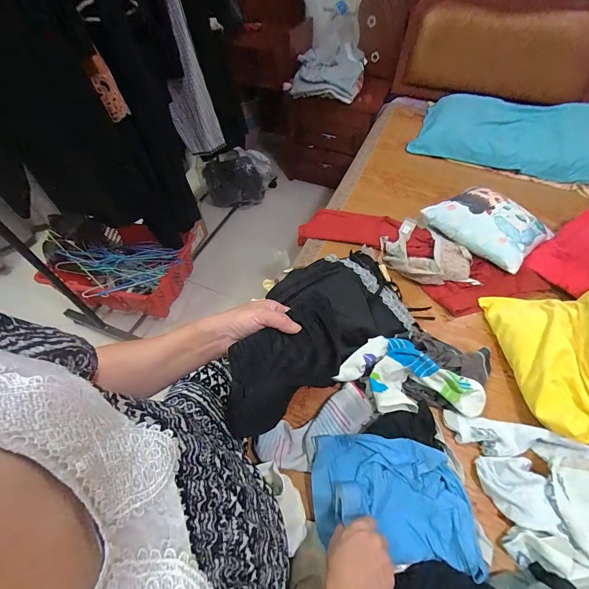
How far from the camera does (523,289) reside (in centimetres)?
80.7

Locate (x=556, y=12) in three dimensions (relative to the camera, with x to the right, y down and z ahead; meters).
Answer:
(1.036, -1.116, 1.190)

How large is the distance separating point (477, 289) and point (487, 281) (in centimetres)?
3.7

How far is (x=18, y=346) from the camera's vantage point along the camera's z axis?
0.232 m

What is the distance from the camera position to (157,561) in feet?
0.645

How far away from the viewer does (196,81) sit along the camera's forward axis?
905 millimetres

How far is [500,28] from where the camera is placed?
1.265m

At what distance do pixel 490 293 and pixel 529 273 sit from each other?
13.1cm

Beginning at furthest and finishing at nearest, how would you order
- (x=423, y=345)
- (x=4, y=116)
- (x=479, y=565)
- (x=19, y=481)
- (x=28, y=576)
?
(x=4, y=116) → (x=423, y=345) → (x=479, y=565) → (x=19, y=481) → (x=28, y=576)

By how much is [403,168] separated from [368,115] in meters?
0.452

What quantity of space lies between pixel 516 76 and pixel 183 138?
1.480 meters

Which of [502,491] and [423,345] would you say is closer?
[502,491]

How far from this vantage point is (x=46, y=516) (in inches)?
6.46

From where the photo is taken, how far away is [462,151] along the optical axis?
118.6 cm

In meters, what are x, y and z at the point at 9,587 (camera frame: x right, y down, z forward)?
(-0.133, 0.137, 0.140)

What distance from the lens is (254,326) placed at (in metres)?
0.384

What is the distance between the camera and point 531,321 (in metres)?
0.689

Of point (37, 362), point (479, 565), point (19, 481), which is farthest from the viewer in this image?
point (479, 565)

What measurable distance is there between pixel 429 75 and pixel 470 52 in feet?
0.567

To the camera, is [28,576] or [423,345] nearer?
[28,576]

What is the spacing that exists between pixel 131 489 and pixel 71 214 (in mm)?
1286

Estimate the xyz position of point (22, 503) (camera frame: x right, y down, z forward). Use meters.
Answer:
(-0.146, 0.112, 0.161)

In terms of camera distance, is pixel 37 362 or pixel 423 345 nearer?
pixel 37 362
